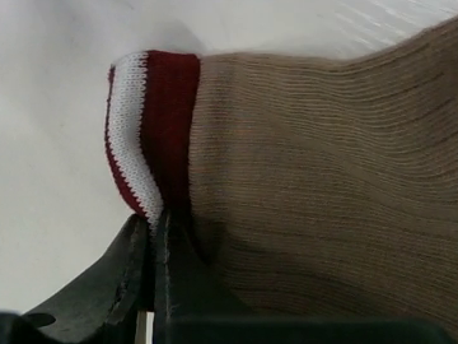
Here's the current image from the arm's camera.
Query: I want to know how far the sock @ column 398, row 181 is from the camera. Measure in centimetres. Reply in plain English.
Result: The estimated depth of the sock @ column 398, row 181 from the camera is 10.1 cm.
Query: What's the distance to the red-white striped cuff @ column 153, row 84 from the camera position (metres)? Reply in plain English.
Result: Relative to the camera, the red-white striped cuff @ column 153, row 84 sits at a depth of 0.135 m.
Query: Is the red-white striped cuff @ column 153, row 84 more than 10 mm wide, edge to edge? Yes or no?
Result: Yes.
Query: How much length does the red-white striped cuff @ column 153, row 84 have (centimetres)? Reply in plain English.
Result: The maximum extent of the red-white striped cuff @ column 153, row 84 is roughly 4.5 cm.
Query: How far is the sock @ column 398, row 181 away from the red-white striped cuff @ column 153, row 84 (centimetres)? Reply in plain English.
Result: The distance from the sock @ column 398, row 181 to the red-white striped cuff @ column 153, row 84 is 6.6 cm.
